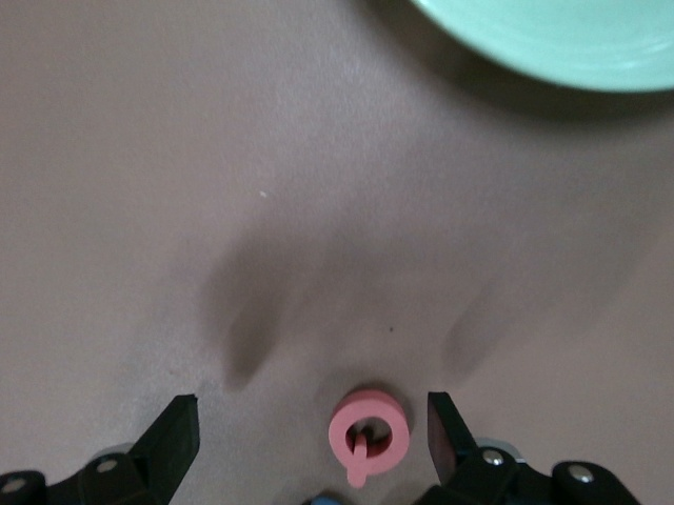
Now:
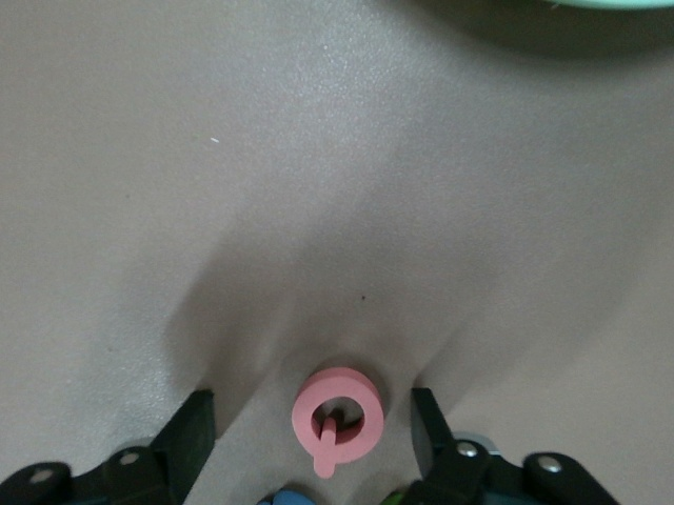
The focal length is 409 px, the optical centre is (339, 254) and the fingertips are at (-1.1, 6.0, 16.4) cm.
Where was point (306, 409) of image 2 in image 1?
[341, 426]
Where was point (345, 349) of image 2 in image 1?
[374, 373]
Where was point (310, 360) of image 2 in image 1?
[343, 382]
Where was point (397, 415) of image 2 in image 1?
[421, 431]
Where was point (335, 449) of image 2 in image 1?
[366, 462]
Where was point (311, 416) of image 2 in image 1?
[345, 432]
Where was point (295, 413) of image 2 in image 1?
[331, 430]
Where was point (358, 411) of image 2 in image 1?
[386, 429]
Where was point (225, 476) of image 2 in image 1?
[269, 483]
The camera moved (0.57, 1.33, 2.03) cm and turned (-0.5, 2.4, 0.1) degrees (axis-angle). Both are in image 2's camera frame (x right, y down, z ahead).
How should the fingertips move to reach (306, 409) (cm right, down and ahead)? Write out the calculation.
Match in image 1: (341, 426)
Lens distortion: small
Corrected for the turn = (341, 426) rotated by (0.5, -2.4, -0.1) degrees = (324, 422)
Disparity in x = 324 - 306 = 18 px
Pixels from centre = 324 - 339 = -15 px
Depth = (focal length × move right - pixels from centre × move ahead) / disparity = (409 × 0.57 - (-15) × 2.03) / 18 = (233.13 - (-30.45)) / 18 = 263.58 / 18 = 14.6 cm
Right of the camera = (x - centre x) × depth / focal length = (306 - 339) × 14.6 / 409 = -1.2 cm
Down from the camera = (y - centre y) × depth / focal length = (409 - 254) × 14.6 / 409 = 5.5 cm
From the fingertips = (right, down, depth) - fingertips = (-1.2, 5.5, 14.6) - (-1.1, 6.0, 16.4) = (-0.1, -0.5, -1.8) cm
Between the fingers? yes
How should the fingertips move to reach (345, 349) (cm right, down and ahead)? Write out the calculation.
Match in image 1: (374, 373)
Lens distortion: small
Corrected for the turn = (374, 373) rotated by (0.5, -2.4, -0.1) degrees = (357, 369)
Disparity in y = 369 - 349 = 20 px
Pixels from centre = 369 - 254 = 115 px
Depth = (focal length × move down - pixels from centre × move ahead) / disparity = (409 × 1.33 - 115 × 2.03) / 20 = (543.97 - 233.45) / 20 = 310.52 / 20 = 15.5 cm
Right of the camera = (x - centre x) × depth / focal length = (345 - 339) × 15.5 / 409 = 0.2 cm
Down from the camera = (y - centre y) × depth / focal length = (349 - 254) × 15.5 / 409 = 3.6 cm
From the fingertips = (right, down, depth) - fingertips = (0.2, 3.6, 15.5) - (-1.1, 6.0, 16.4) = (1.3, -2.4, -0.9) cm
Between the fingers? no
